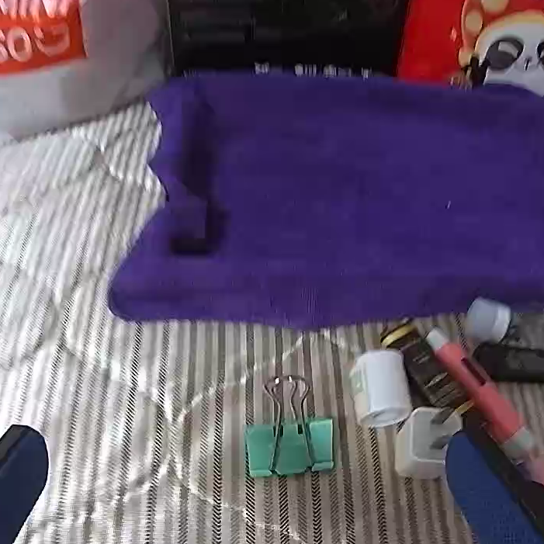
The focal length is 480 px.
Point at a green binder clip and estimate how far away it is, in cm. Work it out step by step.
Pixel: (289, 445)
Edge pixels: (246, 427), (334, 423)
Size in the image = √((334 - 246)² + (427 - 423)²) = 88 px
Physical size ≈ 4.2 cm
Depth = focal length × physical size / size in the image = 480 × 4.2 / 88 = 22.9 cm
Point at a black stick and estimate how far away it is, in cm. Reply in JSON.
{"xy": [528, 364], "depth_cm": 23.8}
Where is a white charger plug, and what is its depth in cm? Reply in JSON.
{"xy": [424, 441], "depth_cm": 20.0}
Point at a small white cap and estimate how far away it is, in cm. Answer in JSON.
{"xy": [487, 317], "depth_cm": 24.7}
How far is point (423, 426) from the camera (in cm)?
20.5
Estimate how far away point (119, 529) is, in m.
0.202
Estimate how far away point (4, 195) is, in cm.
34.0
